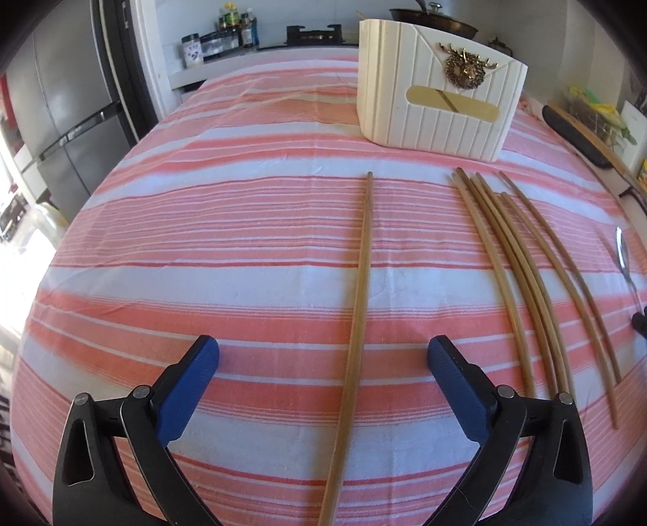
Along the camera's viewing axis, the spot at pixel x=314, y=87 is 33.1 cm out.
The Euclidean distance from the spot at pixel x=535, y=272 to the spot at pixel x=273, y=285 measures 17.3 cm.
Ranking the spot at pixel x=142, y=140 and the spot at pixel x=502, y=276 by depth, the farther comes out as the spot at pixel x=142, y=140.
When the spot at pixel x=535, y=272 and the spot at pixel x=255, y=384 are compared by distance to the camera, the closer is the spot at pixel x=255, y=384.
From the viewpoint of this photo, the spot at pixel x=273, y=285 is 13.0 cm away.
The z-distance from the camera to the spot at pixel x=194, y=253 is 14.3 cm.
